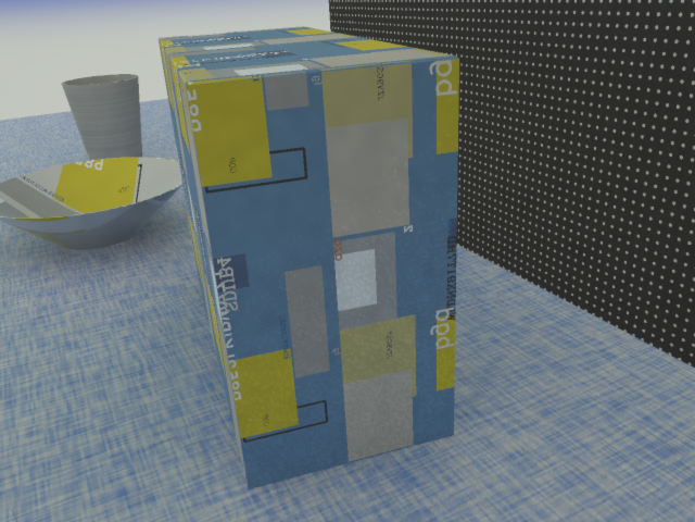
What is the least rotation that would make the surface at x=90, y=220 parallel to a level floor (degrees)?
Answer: 42
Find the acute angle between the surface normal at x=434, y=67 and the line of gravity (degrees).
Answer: 90
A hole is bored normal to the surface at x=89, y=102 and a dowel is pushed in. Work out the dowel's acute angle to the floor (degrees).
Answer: 7
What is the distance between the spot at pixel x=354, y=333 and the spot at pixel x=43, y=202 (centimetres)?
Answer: 42.5
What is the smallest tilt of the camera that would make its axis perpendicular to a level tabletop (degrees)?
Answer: 66
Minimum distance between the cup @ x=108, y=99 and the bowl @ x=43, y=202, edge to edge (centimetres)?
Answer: 13.4
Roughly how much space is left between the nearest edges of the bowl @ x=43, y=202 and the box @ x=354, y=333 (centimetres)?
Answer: 6.2
